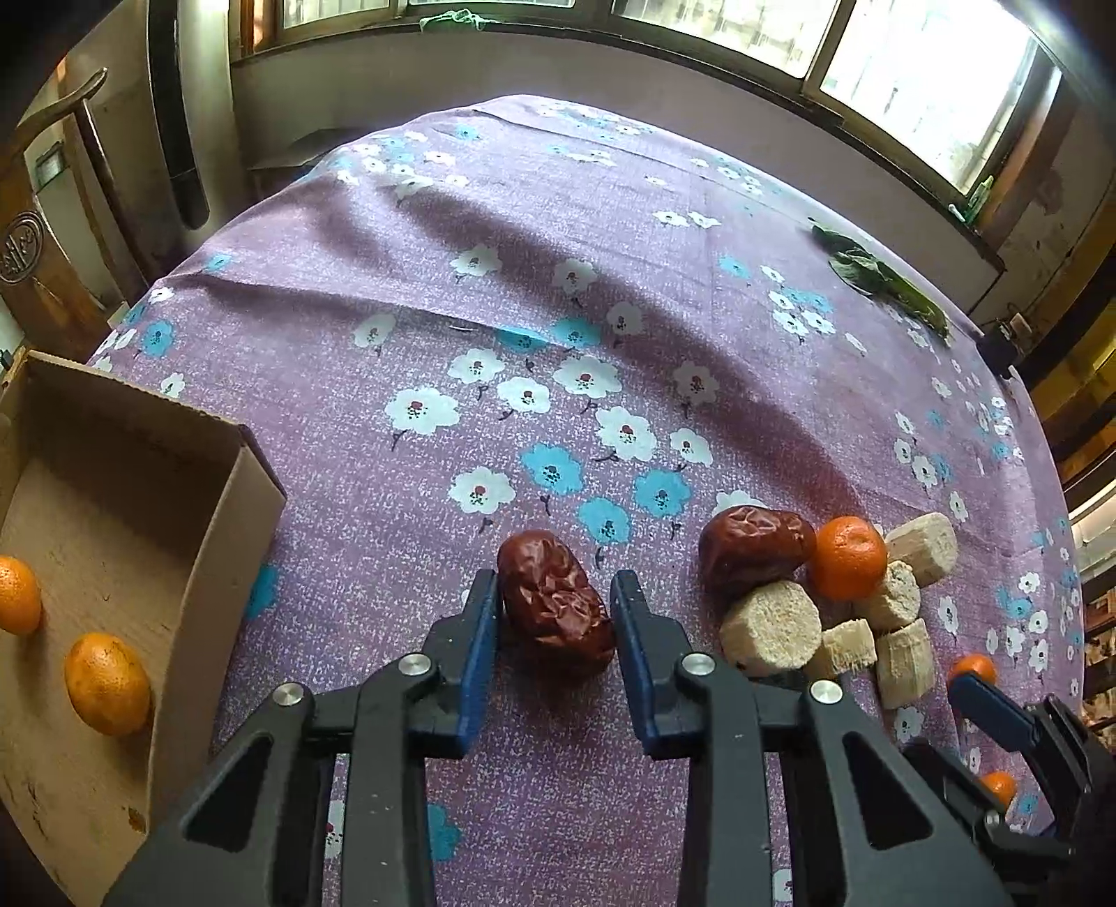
If this photo were mirrored by mistake, on which side of the small orange near column 850, row 555 would the wrinkled red date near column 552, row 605 appear, right or left?
A. right
B. left
Answer: A.
If you stood facing the lens, would the wrinkled red date be on your right compared to the small orange near column 850, row 555?
A. yes
B. no
Answer: A.
